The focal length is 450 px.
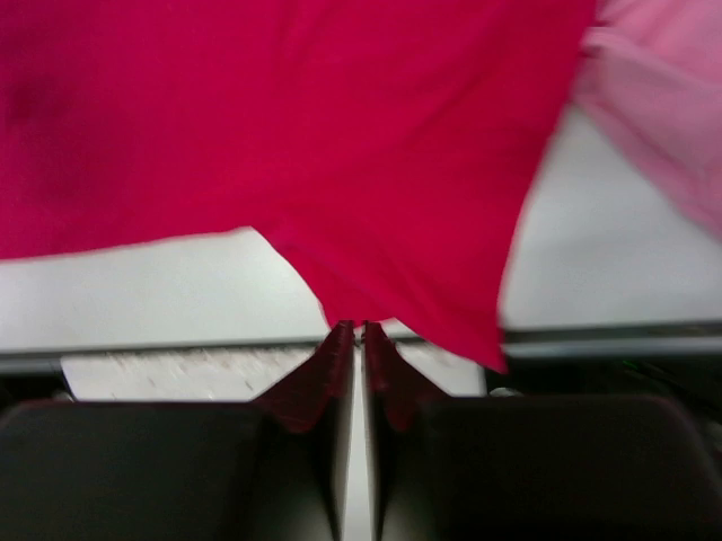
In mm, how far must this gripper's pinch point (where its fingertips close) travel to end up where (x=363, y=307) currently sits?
187

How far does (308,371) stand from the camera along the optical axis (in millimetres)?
98

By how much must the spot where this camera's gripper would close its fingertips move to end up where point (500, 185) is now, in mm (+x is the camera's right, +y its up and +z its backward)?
(91, 74, -132)

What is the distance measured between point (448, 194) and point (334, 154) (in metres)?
0.08

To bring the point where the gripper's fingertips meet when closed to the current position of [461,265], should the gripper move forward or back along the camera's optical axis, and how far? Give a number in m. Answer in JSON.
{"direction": "forward", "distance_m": 0.155}

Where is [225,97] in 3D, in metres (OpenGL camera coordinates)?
(-0.092, 0.119, -0.308)

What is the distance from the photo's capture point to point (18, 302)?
0.44 m

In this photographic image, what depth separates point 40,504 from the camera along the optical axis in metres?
0.03

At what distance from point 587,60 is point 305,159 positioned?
180mm

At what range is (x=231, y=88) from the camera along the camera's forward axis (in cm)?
30.4

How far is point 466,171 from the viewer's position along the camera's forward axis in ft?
0.93

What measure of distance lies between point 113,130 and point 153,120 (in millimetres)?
39

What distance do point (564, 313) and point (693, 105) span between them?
0.14 metres

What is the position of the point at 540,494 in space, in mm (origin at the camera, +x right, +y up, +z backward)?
(12, -15, -29)

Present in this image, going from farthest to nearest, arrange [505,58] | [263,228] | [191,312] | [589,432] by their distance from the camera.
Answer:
1. [191,312]
2. [263,228]
3. [505,58]
4. [589,432]

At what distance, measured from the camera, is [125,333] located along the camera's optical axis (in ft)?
1.36

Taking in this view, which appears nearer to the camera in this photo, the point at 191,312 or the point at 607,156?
the point at 607,156

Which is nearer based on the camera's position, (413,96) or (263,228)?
(413,96)

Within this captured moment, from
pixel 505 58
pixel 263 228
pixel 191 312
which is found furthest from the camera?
pixel 191 312

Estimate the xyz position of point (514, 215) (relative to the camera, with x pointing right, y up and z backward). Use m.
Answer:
(0.101, 0.034, -0.285)

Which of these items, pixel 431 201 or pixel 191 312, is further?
pixel 191 312

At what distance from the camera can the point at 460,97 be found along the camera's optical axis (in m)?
0.27

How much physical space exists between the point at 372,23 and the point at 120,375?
388mm

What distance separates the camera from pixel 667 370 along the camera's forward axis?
0.27 meters

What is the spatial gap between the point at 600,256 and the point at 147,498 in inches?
11.91

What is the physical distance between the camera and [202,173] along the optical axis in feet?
1.09

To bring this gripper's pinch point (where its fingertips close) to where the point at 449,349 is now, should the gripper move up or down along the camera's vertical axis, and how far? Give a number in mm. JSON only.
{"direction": "down", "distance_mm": 37}
